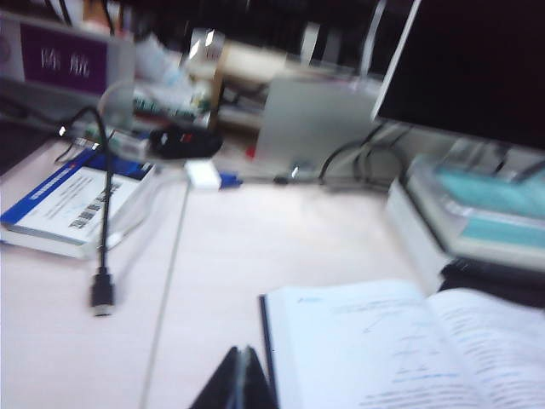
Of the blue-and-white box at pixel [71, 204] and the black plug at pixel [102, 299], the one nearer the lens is the black plug.
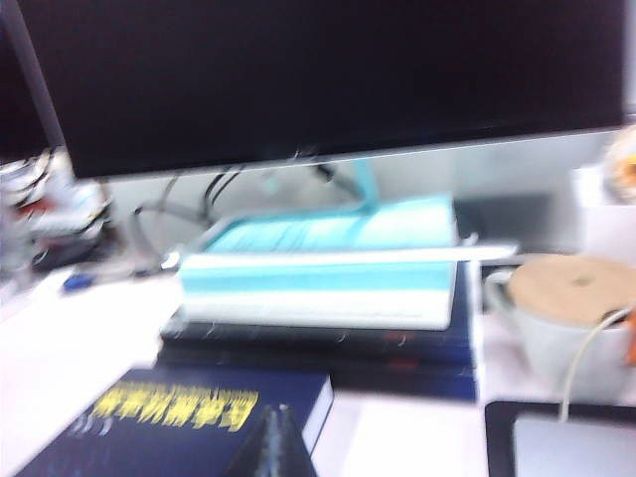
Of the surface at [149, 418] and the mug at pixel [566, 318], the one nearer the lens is the mug at pixel [566, 318].
